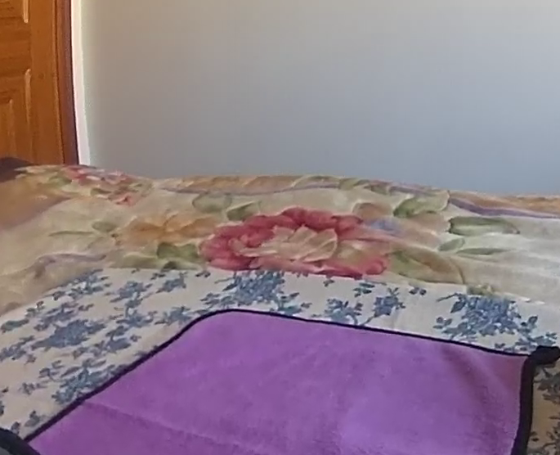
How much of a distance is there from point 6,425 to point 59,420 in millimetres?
44

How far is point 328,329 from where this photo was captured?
506mm

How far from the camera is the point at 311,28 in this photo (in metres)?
1.774

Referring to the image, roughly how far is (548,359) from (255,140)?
158.6 cm

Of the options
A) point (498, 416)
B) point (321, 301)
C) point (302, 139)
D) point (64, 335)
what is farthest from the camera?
point (302, 139)

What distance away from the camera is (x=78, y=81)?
2.104m

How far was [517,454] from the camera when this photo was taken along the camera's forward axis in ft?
1.039

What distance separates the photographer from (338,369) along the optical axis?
0.437 metres

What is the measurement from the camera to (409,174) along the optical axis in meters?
1.779

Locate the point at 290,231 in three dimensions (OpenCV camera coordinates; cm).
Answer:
(1.5, 0.5, 86.9)

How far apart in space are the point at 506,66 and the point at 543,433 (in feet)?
4.739

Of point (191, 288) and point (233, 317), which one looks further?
point (191, 288)

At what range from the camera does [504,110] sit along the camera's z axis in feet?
5.317

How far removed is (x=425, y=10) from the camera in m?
1.633

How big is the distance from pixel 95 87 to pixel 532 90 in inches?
58.38

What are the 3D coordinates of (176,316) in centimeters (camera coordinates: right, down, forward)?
(-9.8, 8.0, 56.0)

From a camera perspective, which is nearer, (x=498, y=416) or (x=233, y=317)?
(x=498, y=416)

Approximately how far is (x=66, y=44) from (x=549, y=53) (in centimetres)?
158.6

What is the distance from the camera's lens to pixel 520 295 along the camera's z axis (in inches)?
24.36

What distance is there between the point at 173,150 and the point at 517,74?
1139 mm

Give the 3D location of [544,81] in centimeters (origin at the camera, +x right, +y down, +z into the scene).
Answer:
(71.4, -43.4, 155.1)

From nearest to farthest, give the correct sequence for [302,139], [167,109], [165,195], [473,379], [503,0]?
1. [473,379]
2. [165,195]
3. [503,0]
4. [302,139]
5. [167,109]

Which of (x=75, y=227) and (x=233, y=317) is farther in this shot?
(x=75, y=227)
